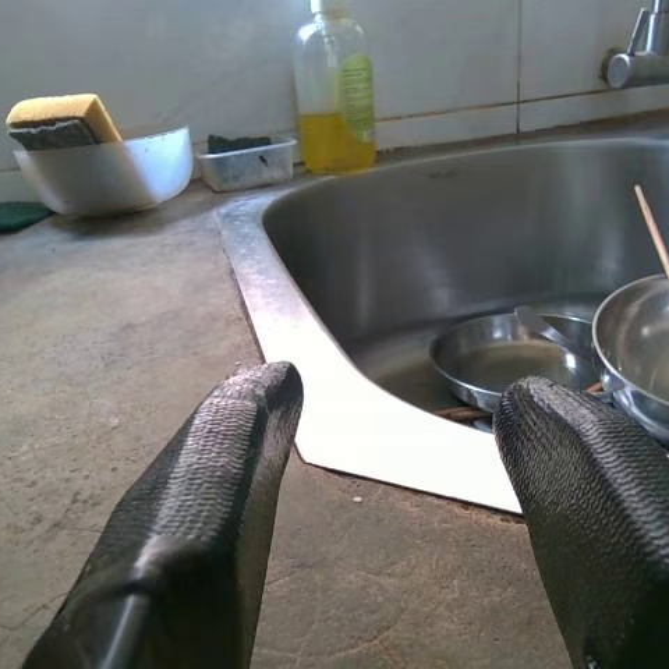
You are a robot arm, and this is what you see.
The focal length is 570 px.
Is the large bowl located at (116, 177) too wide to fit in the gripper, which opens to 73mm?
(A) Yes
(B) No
B
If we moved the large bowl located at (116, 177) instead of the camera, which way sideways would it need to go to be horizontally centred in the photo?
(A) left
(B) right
B
